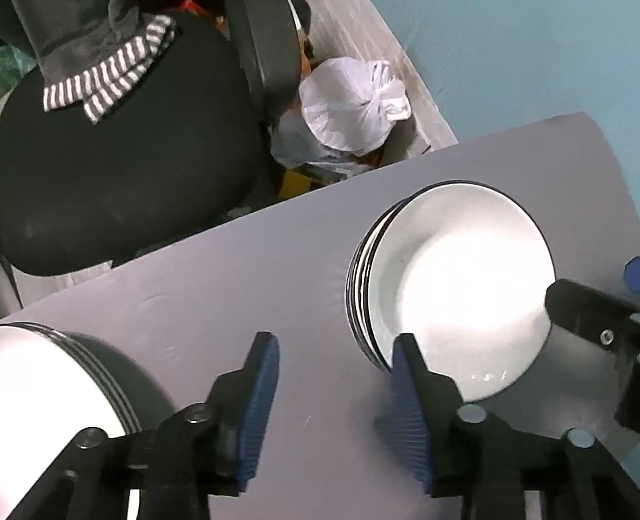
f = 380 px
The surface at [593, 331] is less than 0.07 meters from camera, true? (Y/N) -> N
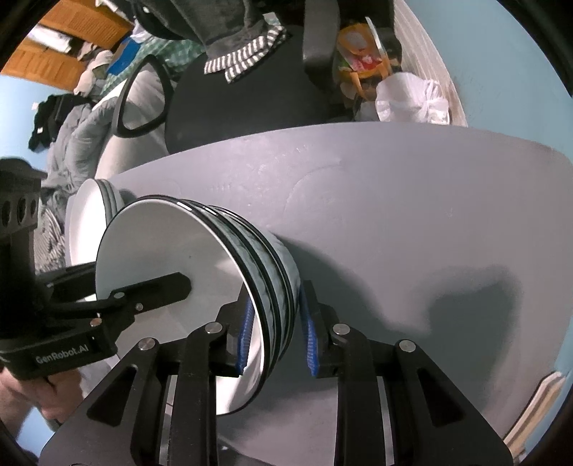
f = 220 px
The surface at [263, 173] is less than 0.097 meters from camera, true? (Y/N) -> N
